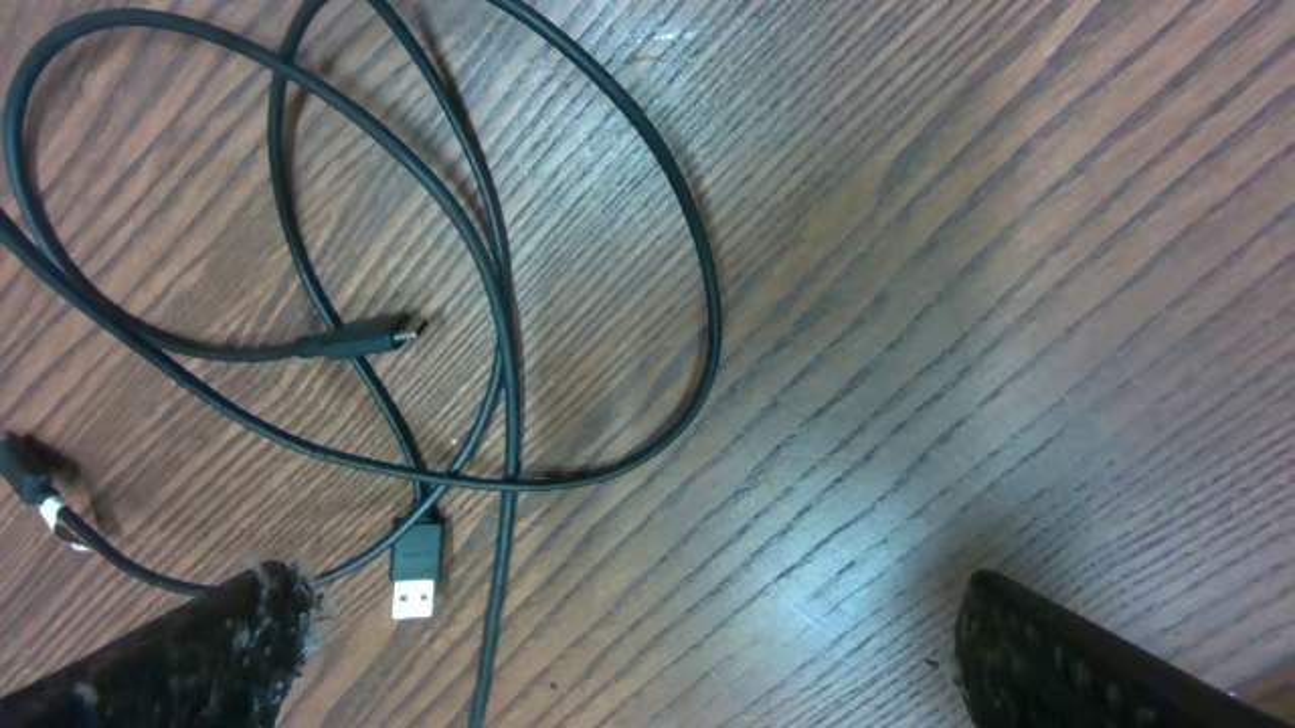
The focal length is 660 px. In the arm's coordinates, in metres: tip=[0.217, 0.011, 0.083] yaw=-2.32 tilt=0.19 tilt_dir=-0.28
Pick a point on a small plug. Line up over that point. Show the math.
Small plug: at (419, 547)
Spot straight below the gripper: (672, 397)
Error right in the image ≈ -0.076 m
Error up in the image ≈ -0.049 m
Image right, in the arm's axes = (cos(yaw), sin(yaw)) = (cos(-2.32), sin(-2.32)) = (-0.681, -0.732)
Image up, in the arm's axes = (-sin(yaw), cos(yaw)) = (0.732, -0.681)
Move = error right · image right + error up · image up = -0.076 · (-0.681, -0.732) + (-0.049) · (0.732, -0.681) = (0.016, 0.089) m
Goal = tip + move = (0.217, 0.011) + (0.016, 0.089) = (0.233, 0.100) m
Distance to move = √(0.016² + 0.089²) = 0.090 m
Lined up before moving (within 0.02 m)? 0.090 ≥ 0.02, so no
